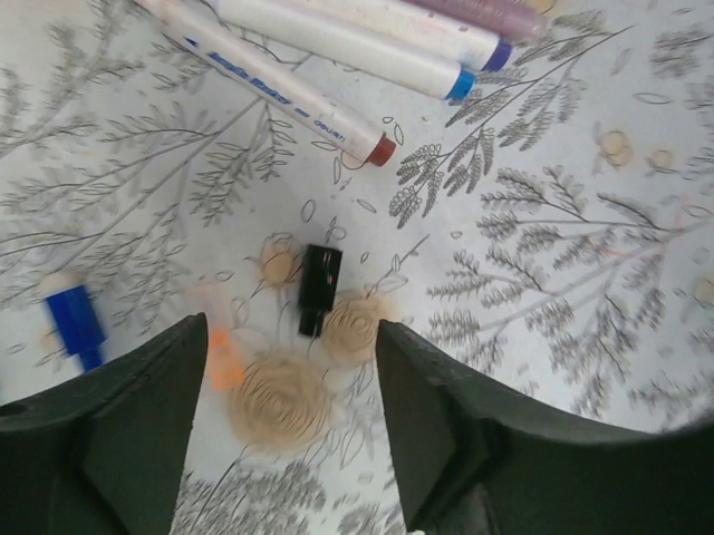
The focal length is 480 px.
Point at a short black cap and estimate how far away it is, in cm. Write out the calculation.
Pixel: (322, 259)
Opposite edges: (308, 336), (324, 248)
Size in the image = sqrt((324 - 308)^2 + (336 - 248)^2) = 89 px
True size: about 3.3 cm
Distance from the camera = focal length * true size / size in the image = 480 * 3.3 / 89 = 17.8 cm
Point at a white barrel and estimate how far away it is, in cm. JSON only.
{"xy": [310, 30], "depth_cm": 16.3}
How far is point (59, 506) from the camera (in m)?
0.064
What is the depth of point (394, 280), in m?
0.183
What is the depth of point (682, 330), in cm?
19.0
